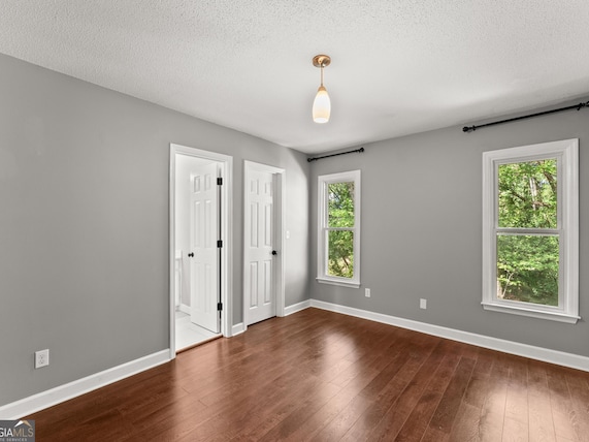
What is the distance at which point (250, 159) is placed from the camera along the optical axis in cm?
394

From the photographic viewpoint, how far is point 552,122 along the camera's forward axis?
9.46 feet

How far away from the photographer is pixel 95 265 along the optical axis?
252 cm

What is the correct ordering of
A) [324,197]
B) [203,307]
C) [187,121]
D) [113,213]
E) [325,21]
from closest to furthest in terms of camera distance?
[325,21]
[113,213]
[187,121]
[203,307]
[324,197]

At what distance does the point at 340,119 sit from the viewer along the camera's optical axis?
3341 mm

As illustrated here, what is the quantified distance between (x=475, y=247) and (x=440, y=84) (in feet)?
6.22

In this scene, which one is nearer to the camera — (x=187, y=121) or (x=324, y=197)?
(x=187, y=121)

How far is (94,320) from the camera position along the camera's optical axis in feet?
8.21

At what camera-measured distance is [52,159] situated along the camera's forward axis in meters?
2.30

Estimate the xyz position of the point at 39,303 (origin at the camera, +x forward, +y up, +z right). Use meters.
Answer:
(2.23, -0.62, -1.92)

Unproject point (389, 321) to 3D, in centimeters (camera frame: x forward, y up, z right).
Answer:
(403, -140, 132)

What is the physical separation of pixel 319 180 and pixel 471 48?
9.89 ft

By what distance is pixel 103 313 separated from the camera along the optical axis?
256 cm

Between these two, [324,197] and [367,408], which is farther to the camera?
[324,197]

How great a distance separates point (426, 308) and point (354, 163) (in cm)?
226

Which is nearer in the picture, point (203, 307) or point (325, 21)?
point (325, 21)

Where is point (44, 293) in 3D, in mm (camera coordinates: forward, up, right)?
(2253, -554, -1902)

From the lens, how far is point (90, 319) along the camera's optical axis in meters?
2.48

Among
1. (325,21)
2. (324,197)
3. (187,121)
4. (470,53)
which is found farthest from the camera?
(324,197)

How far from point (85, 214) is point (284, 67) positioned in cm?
203

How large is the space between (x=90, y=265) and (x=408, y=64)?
3047mm

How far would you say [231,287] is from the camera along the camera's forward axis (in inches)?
144

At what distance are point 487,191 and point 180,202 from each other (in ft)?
13.8
